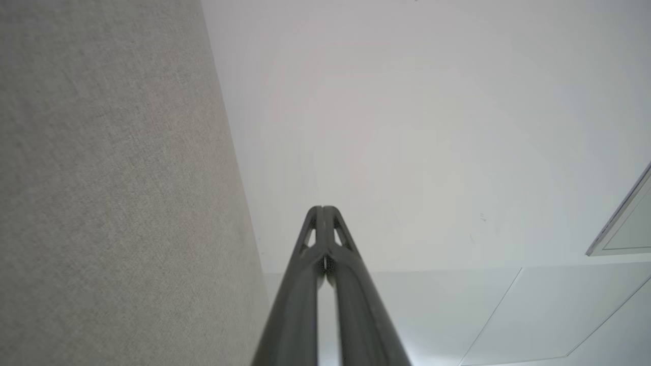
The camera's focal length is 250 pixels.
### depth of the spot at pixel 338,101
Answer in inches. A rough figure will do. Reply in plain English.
It's roughly 22 inches from the lens.

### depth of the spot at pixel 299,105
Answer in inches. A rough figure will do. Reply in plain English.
It's roughly 22 inches from the lens.

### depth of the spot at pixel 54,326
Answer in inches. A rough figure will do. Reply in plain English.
It's roughly 5 inches from the lens.

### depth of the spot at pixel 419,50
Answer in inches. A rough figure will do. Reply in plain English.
It's roughly 19 inches from the lens.

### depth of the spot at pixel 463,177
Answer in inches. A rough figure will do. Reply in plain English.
It's roughly 24 inches from the lens.

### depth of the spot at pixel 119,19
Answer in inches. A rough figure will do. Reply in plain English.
It's roughly 7 inches from the lens.

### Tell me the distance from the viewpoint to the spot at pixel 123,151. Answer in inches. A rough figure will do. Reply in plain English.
Close to 7 inches.

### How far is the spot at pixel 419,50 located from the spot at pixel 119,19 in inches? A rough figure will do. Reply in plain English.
~19 inches

